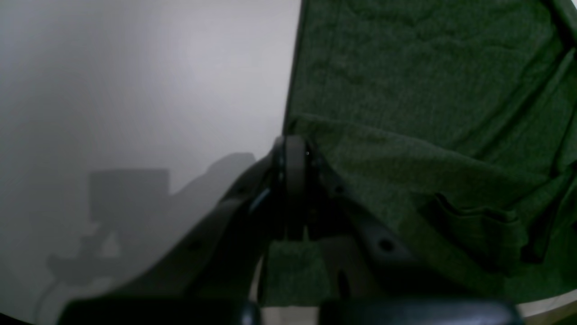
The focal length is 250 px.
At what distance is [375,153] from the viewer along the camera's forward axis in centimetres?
17.2

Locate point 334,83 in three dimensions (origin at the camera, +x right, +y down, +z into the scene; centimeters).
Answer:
(2.7, -5.5, 16.3)

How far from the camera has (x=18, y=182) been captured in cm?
14.7

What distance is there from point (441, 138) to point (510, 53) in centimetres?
8.1

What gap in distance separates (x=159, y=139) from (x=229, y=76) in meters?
0.060

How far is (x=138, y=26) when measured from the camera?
14.2 centimetres

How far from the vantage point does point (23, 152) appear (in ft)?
0.475

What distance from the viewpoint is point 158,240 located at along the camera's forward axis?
0.538 ft

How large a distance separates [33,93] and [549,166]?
368mm

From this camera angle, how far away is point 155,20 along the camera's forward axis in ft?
0.467

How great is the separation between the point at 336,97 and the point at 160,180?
12.8 cm

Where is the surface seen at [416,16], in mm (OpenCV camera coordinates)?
(83, -100, 164)

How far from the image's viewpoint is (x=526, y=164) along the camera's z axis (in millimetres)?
192

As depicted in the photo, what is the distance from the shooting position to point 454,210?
0.182 metres

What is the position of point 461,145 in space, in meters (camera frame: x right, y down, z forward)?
(0.126, -0.015, 0.183)

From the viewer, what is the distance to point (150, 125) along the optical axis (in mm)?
152

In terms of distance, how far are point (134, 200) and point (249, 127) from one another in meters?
0.089

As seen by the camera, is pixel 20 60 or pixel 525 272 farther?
pixel 525 272

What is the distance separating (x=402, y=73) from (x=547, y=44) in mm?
121

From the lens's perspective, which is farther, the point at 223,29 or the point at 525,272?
the point at 525,272

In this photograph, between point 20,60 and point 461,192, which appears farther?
point 461,192
